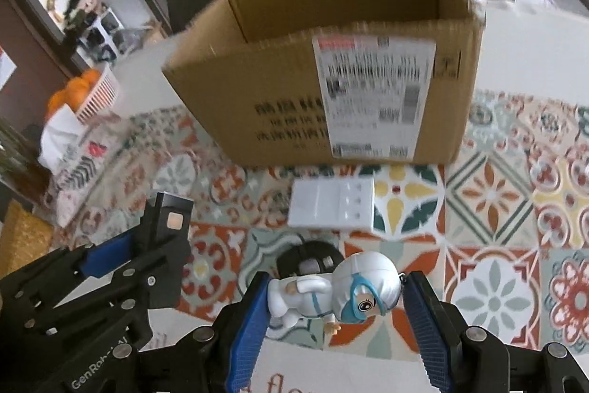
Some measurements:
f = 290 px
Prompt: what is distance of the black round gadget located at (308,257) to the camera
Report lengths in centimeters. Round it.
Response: 23 centimeters

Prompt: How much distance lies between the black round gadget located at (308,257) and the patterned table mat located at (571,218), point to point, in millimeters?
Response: 253 millimeters

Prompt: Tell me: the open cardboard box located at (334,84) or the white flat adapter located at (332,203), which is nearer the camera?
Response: the open cardboard box

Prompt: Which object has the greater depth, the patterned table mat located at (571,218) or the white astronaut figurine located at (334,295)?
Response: the patterned table mat

